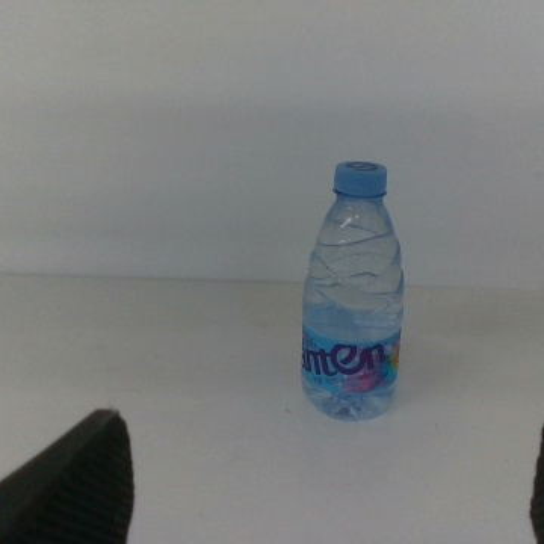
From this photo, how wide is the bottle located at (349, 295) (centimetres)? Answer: My estimate is 6.4 cm.
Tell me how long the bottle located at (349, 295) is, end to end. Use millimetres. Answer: 169 mm or so.
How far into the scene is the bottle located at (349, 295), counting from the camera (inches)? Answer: Looks like 17.0 in.
